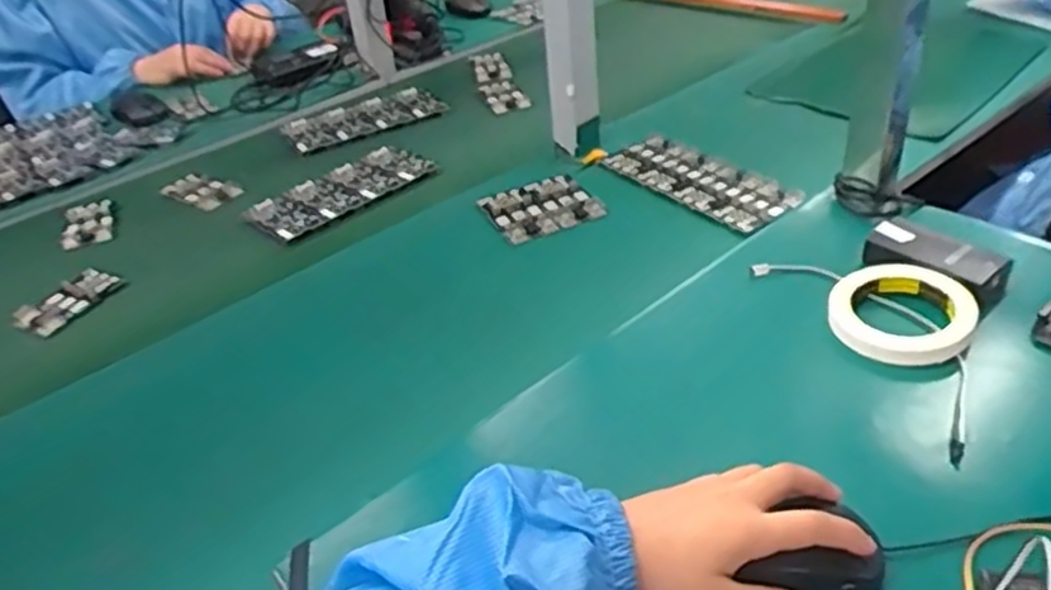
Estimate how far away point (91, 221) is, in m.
0.973
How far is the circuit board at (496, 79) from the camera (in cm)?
124.9
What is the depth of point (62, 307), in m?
0.851
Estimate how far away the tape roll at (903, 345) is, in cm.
65.7
